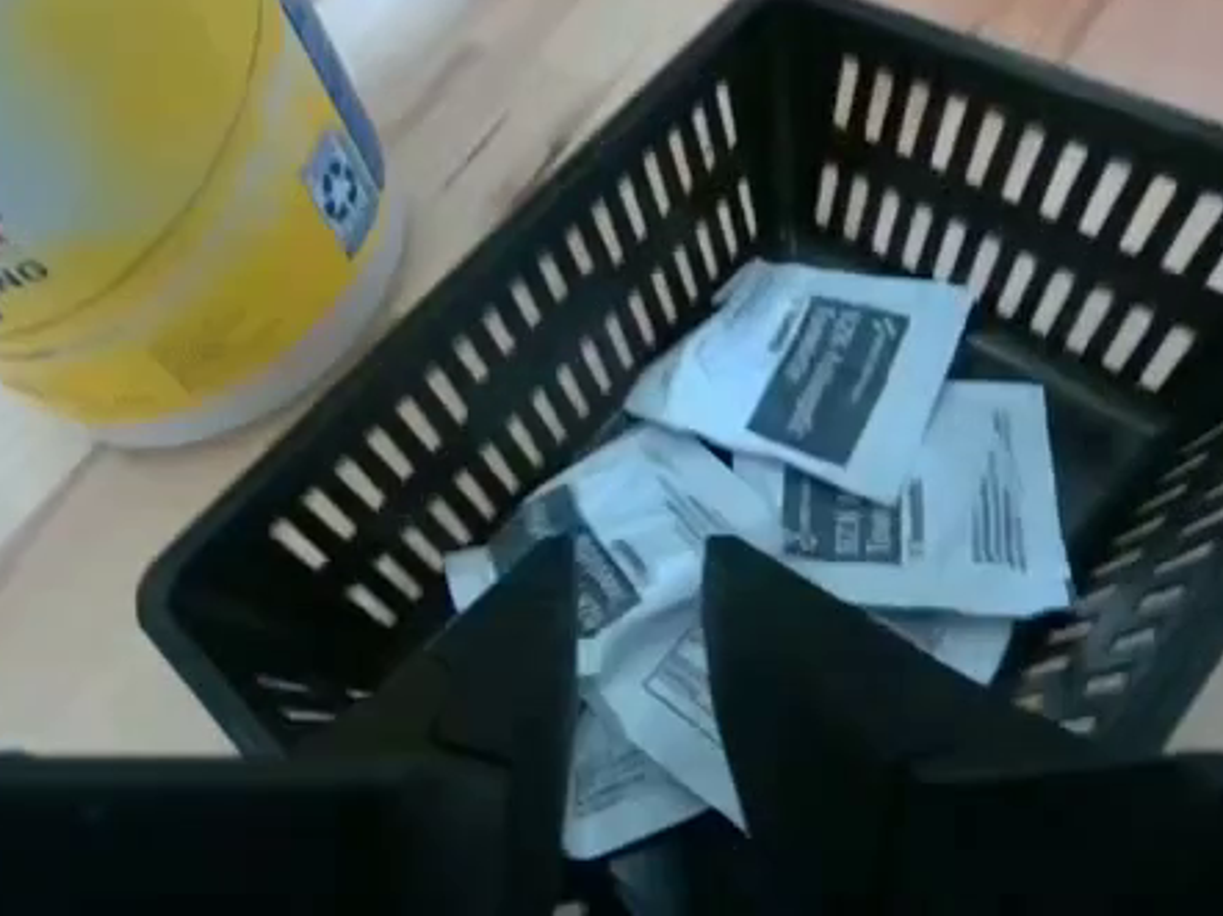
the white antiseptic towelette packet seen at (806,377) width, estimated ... 0.047 meters
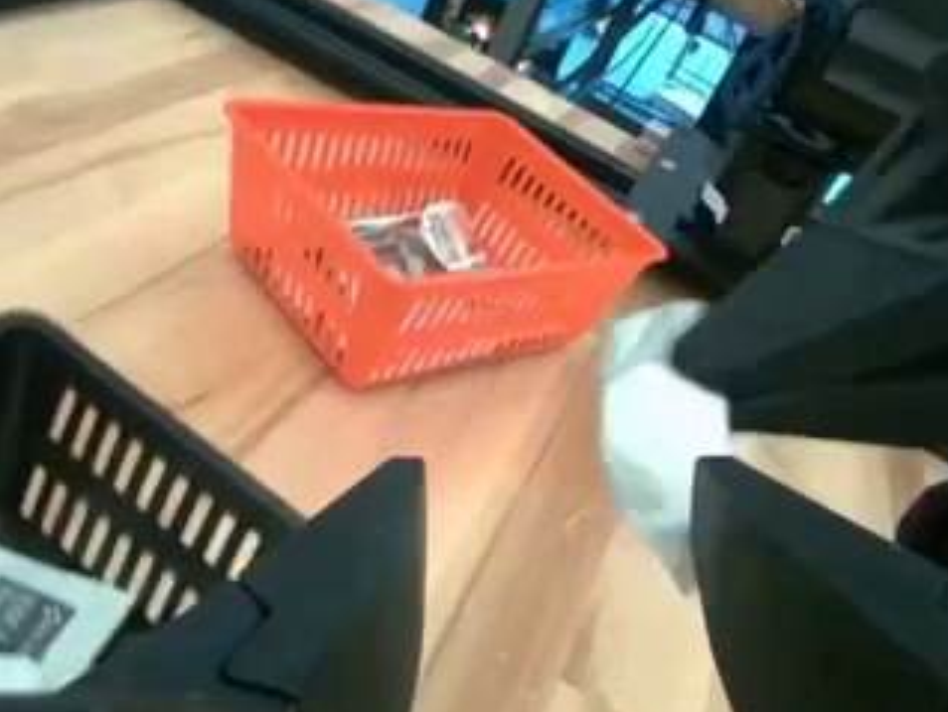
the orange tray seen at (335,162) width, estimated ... 0.175 meters
